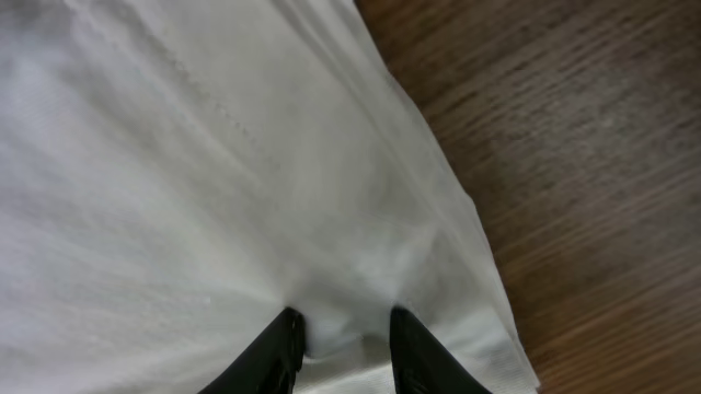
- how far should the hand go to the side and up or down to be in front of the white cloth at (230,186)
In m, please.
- left 0.027 metres / up 0.039 metres
